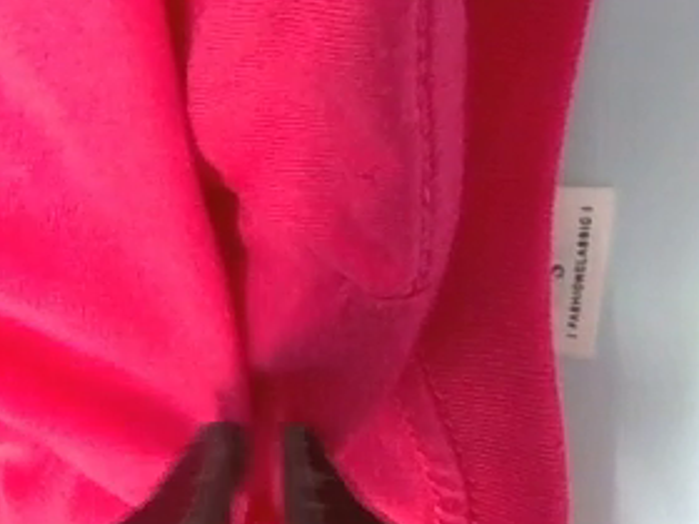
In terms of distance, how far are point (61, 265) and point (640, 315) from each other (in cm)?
8.7

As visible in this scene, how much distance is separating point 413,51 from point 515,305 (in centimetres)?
3.8

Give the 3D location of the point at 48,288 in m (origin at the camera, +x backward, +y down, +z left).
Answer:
(-0.155, 0.004, 0.049)

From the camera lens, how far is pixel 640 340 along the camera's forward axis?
5.53 inches

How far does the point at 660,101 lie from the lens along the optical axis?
127mm

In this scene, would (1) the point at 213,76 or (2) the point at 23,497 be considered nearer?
(1) the point at 213,76

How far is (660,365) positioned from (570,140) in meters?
0.035

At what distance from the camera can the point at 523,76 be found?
0.406ft

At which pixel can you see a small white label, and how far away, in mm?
(582, 270), 139 mm

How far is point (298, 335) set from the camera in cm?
14.0

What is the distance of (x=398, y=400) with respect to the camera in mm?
145

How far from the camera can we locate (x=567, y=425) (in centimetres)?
14.9

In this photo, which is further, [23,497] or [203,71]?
[23,497]

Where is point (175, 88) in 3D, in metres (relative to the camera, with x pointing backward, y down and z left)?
(-0.138, -0.024, 0.024)

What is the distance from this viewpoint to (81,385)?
6.43 inches

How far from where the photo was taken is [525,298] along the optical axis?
136 millimetres

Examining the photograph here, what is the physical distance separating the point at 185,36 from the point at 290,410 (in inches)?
2.21
